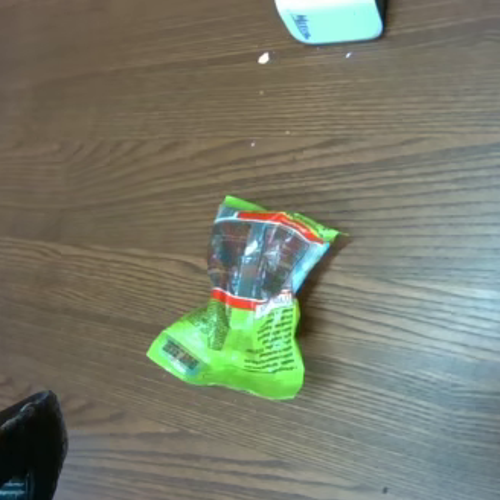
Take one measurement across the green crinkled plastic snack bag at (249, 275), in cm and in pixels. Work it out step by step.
Actual size ≈ 14.9 cm
Opposite edges: (220, 384), (267, 211)
Size in the image = √((267 − 220)² + (384 − 211)²) = 179 px
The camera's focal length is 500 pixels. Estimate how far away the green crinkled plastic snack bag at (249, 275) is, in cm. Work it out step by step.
Distance from the camera = focal length × actual size / size in the image = 500 × 14.9 / 179 = 41.6 cm
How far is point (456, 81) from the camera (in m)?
0.41
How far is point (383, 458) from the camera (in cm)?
38.3
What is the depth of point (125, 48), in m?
0.59
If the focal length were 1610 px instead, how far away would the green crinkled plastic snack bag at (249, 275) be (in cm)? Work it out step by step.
Distance from the camera = focal length × actual size / size in the image = 1610 × 14.9 / 179 = 134.0 cm
